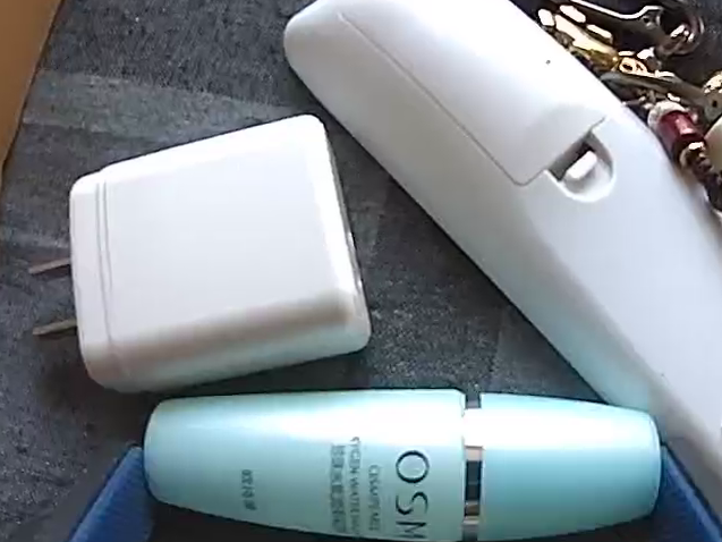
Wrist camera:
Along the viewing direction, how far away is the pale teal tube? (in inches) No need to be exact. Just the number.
4
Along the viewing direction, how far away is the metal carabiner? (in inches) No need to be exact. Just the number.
6
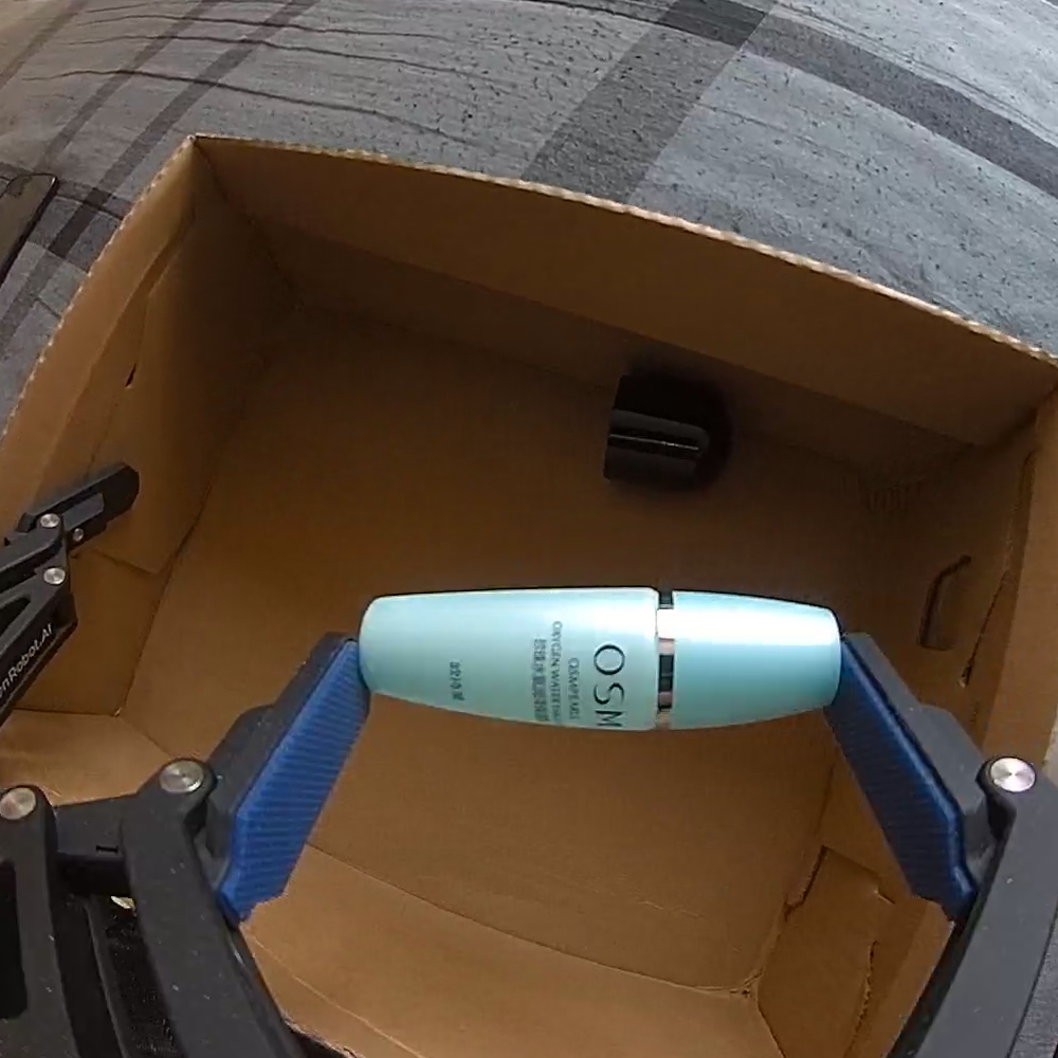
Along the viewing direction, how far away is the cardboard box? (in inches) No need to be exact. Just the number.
10
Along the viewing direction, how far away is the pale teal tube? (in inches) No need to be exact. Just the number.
4
